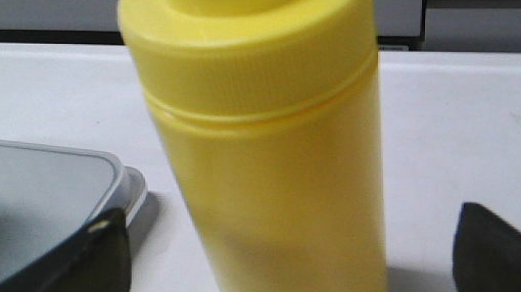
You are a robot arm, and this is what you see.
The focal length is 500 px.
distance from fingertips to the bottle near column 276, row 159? 22 mm
